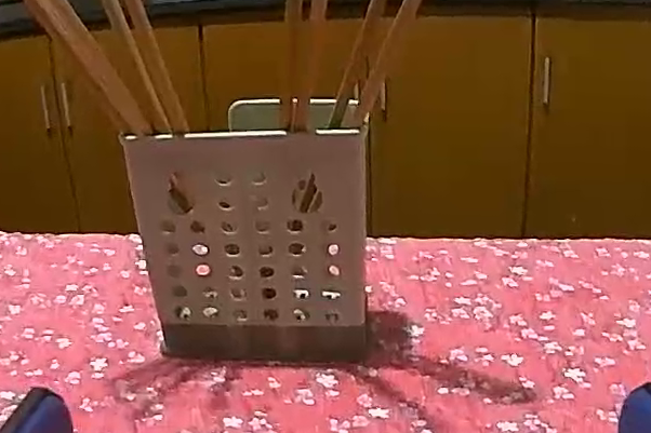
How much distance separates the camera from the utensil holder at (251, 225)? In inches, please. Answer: 14.0 inches
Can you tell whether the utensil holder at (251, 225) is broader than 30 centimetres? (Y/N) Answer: N
